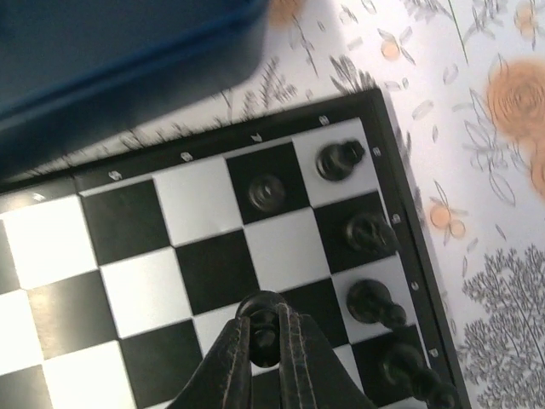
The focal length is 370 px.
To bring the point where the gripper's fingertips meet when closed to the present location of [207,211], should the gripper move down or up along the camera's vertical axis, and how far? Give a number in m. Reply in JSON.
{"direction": "up", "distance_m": 0.032}

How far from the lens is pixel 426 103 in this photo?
189 mm

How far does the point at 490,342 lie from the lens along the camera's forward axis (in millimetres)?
187

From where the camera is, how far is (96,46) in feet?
0.564

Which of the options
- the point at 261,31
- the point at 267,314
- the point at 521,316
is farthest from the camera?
the point at 521,316

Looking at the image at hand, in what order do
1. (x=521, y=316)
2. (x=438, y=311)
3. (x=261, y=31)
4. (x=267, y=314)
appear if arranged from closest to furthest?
(x=267, y=314)
(x=261, y=31)
(x=438, y=311)
(x=521, y=316)

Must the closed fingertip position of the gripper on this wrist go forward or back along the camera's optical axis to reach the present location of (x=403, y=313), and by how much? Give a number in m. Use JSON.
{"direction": "forward", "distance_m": 0.039}

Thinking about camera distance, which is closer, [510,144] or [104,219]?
[104,219]

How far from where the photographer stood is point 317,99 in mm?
183

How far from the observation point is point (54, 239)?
15.2 centimetres

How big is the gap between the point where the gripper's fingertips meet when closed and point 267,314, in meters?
0.007

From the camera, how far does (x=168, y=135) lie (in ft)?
0.574

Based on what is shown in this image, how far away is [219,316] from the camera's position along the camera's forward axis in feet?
0.516

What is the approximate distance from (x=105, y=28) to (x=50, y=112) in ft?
0.242

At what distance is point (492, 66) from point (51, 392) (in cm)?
26.1

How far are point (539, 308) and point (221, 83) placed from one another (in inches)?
7.73

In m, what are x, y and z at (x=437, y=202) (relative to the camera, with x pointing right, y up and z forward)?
(0.084, 0.001, 0.187)

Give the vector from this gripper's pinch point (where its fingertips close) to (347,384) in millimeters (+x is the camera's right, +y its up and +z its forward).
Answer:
(13, 5, -35)

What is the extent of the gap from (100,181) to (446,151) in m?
0.167

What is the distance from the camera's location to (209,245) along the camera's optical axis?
15.8cm

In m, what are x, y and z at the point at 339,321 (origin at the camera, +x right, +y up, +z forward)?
(0.029, -0.052, 0.162)

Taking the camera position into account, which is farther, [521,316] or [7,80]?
[521,316]

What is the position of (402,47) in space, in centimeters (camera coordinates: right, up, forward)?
(6.6, 8.1, 18.9)

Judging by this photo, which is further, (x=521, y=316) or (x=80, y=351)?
(x=521, y=316)

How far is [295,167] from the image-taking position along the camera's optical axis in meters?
0.163

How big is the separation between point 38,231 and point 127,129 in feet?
0.194

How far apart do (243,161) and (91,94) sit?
0.065 metres
